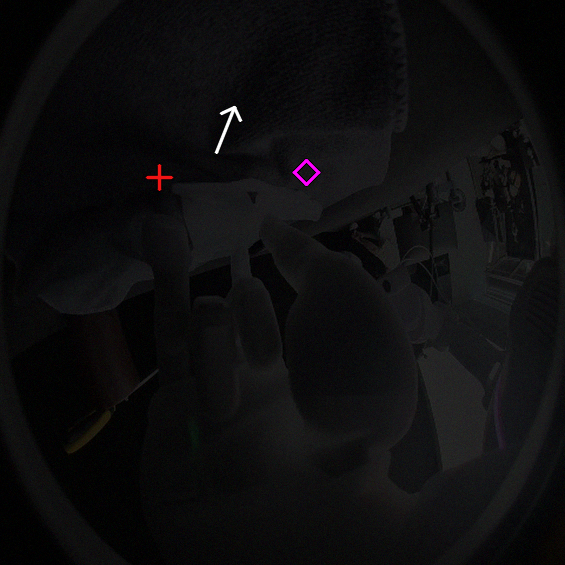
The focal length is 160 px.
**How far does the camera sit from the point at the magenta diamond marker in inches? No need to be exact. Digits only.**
4

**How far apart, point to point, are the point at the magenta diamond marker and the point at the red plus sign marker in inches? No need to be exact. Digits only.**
3

